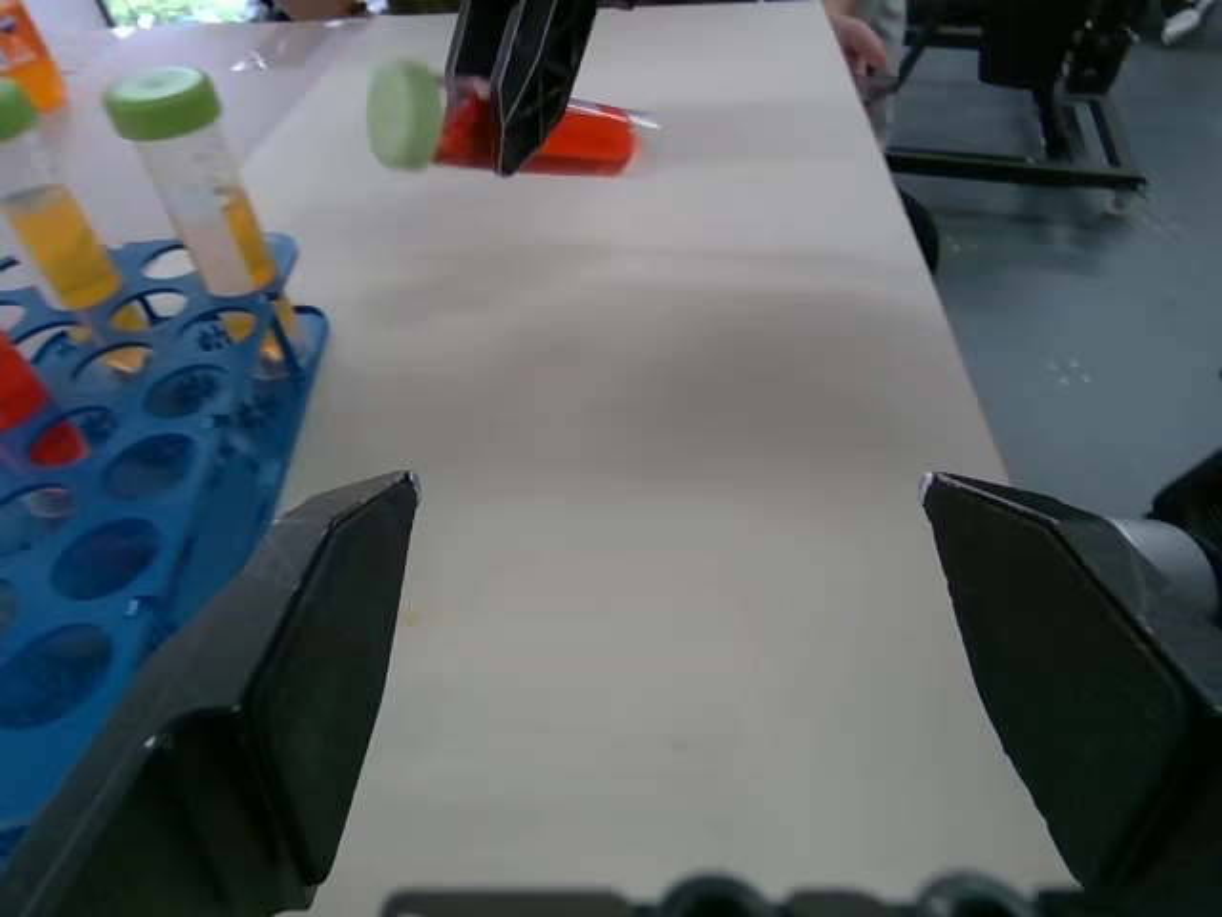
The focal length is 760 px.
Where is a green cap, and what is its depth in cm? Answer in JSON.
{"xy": [163, 104], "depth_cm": 24.0}
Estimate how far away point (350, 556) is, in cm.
7.7
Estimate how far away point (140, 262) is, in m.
0.31
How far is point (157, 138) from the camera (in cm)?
24.7
